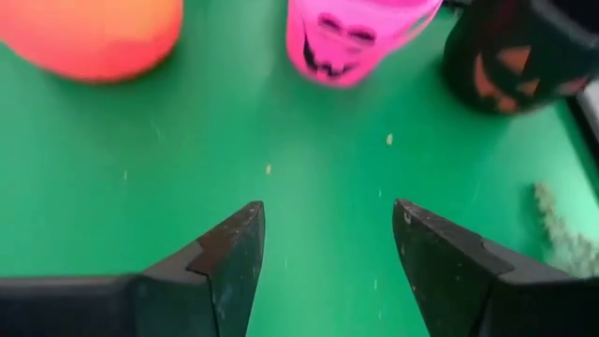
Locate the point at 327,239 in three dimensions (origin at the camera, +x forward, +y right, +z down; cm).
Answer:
(27.8, 2.7, 6.6)

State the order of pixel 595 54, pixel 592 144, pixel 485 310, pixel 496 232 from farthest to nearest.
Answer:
pixel 592 144
pixel 496 232
pixel 595 54
pixel 485 310

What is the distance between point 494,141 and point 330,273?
273mm

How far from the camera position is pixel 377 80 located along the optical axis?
372 millimetres

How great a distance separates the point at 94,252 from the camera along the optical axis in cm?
23.2

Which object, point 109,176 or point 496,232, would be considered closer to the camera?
point 109,176

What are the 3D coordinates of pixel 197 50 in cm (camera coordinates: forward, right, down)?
(33.1, -10.9, -12.8)

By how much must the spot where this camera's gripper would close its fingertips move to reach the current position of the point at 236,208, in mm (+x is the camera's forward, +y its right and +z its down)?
(161, -65, 19)

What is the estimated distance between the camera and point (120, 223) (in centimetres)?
24.5

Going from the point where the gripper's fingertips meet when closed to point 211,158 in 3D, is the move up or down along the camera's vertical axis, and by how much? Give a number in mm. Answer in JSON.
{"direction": "up", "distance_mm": 26}

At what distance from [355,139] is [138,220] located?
0.727ft

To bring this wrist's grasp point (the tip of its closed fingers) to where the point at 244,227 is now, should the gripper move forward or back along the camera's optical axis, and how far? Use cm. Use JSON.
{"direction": "back", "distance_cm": 2.8}

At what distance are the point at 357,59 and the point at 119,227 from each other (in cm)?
26.3

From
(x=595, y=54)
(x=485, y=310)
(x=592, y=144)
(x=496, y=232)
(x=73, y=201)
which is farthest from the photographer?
(x=592, y=144)

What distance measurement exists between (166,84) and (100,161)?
98 mm

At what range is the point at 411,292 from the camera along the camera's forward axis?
10.82 inches

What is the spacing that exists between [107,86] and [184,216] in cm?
15.1

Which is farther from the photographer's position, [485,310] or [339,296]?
[339,296]

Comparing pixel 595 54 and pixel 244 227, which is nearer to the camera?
pixel 244 227

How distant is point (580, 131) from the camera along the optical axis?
1.378 ft

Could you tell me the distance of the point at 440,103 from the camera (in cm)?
38.1

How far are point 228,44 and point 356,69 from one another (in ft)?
0.479

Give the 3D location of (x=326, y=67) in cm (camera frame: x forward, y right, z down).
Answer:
(32.2, 3.0, -10.5)

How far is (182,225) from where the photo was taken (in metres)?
0.255

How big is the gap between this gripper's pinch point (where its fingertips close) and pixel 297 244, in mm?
169

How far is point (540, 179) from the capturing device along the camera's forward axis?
14.48 inches

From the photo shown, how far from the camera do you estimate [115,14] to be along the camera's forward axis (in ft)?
0.739
